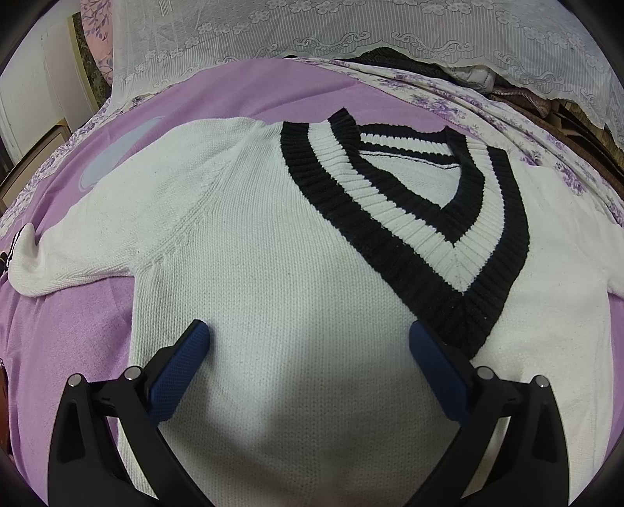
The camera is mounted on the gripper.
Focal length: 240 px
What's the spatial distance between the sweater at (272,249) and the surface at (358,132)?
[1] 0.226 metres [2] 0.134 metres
[2]
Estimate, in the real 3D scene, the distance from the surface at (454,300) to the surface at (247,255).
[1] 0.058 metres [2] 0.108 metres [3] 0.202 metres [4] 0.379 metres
[2]
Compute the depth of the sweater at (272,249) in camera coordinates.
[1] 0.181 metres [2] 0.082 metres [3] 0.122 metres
[3]
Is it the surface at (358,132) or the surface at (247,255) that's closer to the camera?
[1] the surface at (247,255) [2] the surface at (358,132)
[1]
